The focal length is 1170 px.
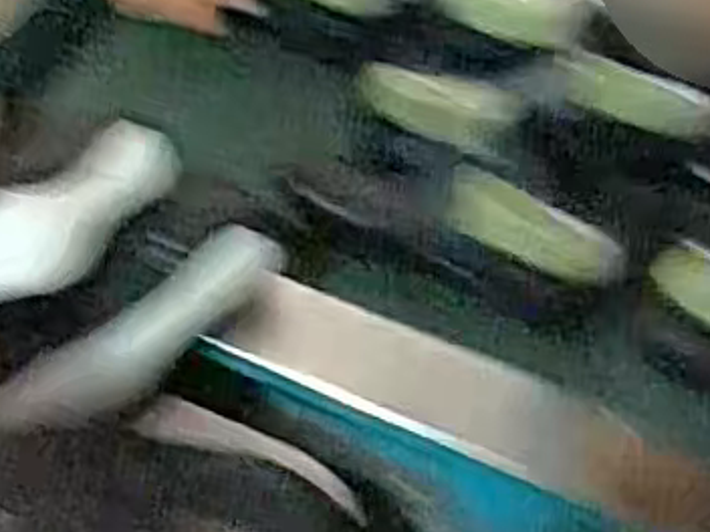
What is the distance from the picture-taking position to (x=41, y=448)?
0.722 meters

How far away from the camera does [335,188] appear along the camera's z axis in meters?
0.953

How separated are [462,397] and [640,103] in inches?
11.76

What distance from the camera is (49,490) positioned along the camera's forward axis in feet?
2.381

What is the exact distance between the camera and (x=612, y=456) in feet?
2.811

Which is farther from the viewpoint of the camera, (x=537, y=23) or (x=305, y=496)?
(x=537, y=23)

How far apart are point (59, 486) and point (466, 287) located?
0.355m

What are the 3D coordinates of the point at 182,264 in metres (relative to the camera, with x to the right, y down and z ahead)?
(-0.115, -0.001, 0.781)

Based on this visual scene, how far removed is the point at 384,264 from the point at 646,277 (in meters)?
0.204

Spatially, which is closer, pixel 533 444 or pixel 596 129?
pixel 533 444

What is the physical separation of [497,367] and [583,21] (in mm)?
342

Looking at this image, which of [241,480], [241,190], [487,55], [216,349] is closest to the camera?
[241,480]

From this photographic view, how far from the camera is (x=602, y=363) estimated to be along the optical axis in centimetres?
88.9

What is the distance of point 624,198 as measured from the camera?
103.7cm

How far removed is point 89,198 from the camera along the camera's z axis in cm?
75.9

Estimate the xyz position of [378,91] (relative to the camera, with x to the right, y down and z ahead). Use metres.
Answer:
(0.019, -0.147, 0.994)

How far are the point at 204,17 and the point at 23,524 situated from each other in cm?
52.5

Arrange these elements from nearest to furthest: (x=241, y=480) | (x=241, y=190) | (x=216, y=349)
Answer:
(x=241, y=480)
(x=216, y=349)
(x=241, y=190)

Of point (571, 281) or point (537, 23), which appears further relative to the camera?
point (537, 23)

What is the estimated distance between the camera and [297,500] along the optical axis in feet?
2.366

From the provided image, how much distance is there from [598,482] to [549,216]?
0.199 metres

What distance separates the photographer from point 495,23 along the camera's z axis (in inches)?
42.21

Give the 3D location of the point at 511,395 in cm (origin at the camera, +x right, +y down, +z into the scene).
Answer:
(11.5, 9.6, 87.0)
